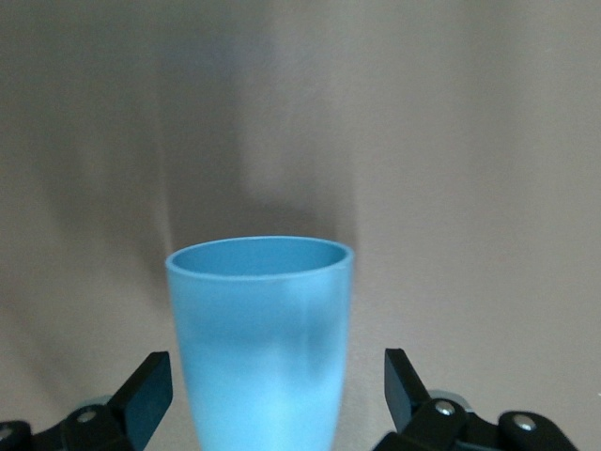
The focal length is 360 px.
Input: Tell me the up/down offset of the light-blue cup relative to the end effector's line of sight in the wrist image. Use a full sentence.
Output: Relative to where the jaws point in the wrist view, the light-blue cup is 4 centimetres up.
